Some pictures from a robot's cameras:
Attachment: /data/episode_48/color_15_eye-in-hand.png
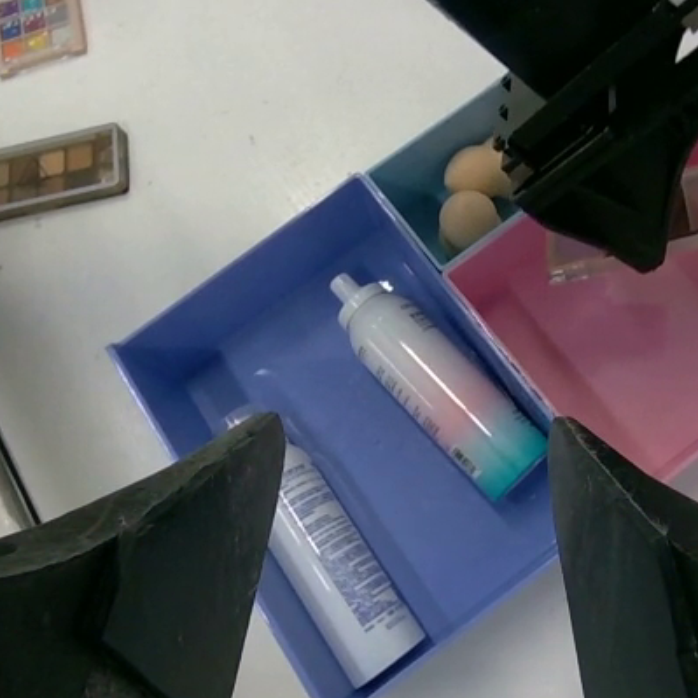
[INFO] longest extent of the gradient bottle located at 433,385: 16 centimeters
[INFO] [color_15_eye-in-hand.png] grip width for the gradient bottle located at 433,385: 4 centimeters
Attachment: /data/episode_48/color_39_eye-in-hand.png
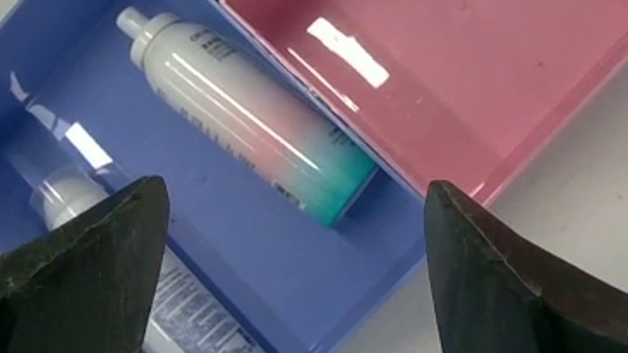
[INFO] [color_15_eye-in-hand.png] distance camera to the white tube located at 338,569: 35 centimeters
